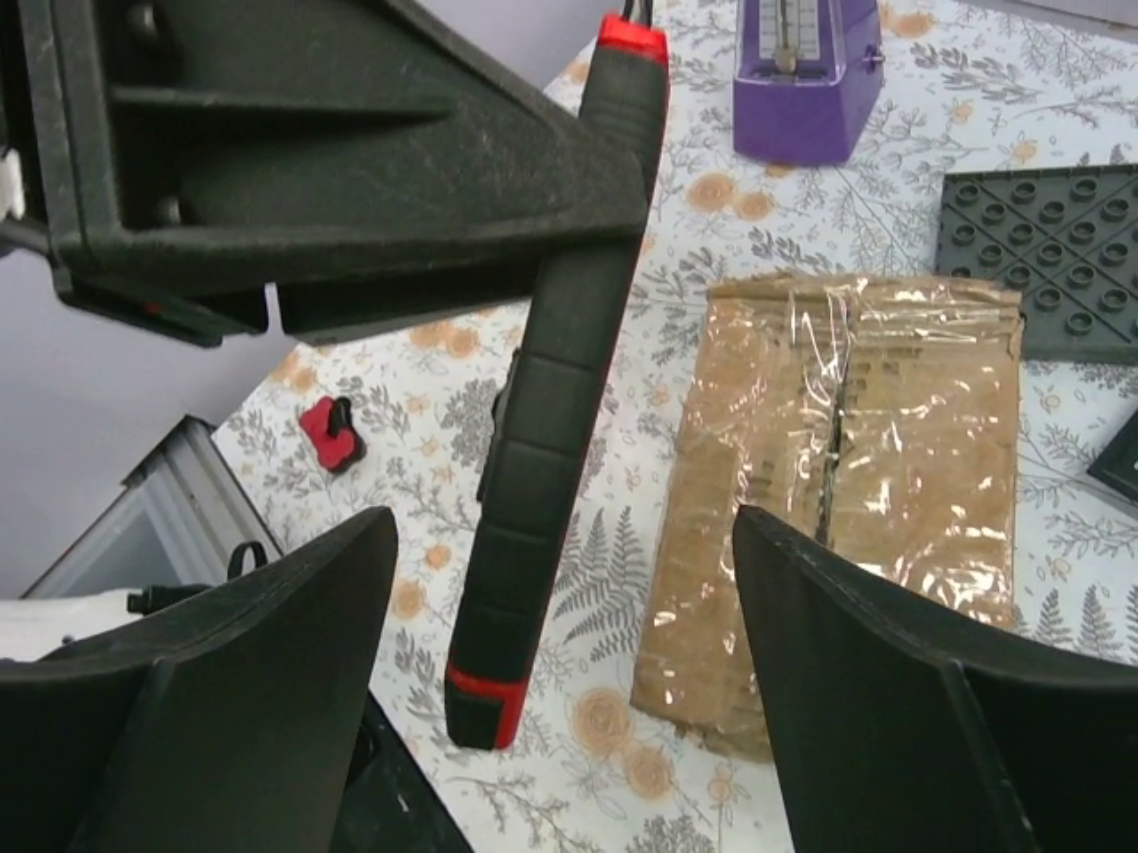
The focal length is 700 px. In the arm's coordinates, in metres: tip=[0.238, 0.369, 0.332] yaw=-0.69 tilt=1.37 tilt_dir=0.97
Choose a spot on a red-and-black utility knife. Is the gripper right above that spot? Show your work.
Red-and-black utility knife: at (546, 407)
Where the gripper would land: (563, 524)
Error right in the image ≈ 0.011 m, ignoring height (the point only appears left of the landing spot because of the viewpoint)
Error up in the image ≈ 0.009 m
Image right, in the arm's axes = (cos(yaw), sin(yaw)) = (cos(-0.69), sin(-0.69)) = (0.771, -0.637)
Image up, in the arm's axes = (-sin(yaw), cos(yaw)) = (0.637, 0.771)
Move = error right × image right + error up × image up = 0.011 × (0.771, -0.637) + 0.009 × (0.637, 0.771) = (0.014, 0.000) m
New position = tip + move = (0.238, 0.369) + (0.014, 0.000) = (0.252, 0.369) m
Length of the move = √(0.014² + 0.000²) = 0.014 m
Lined up (within 0.02 m)? 0.014 < 0.02, so yes
